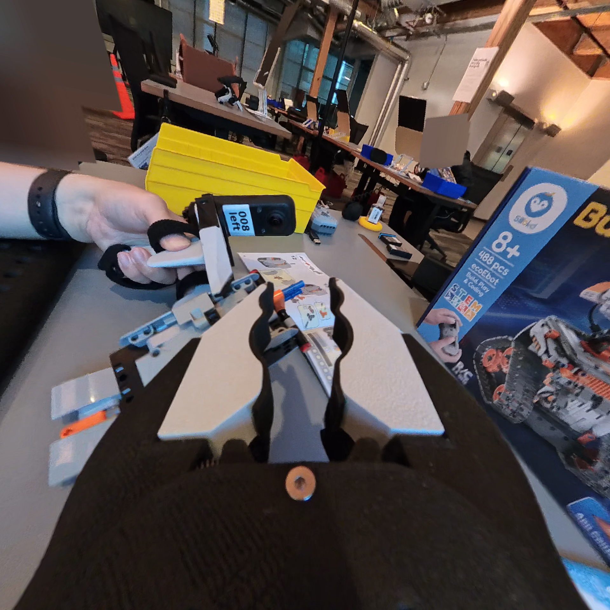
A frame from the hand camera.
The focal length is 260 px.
Q1. Please report the distance between the lens and point (x=578, y=64).
A1. 4.654 metres

Q2. what depth is point (x=301, y=282) at
A2. 0.186 metres

Q3. Estimate how far from the lens point (x=547, y=286) is.
A3. 0.236 metres

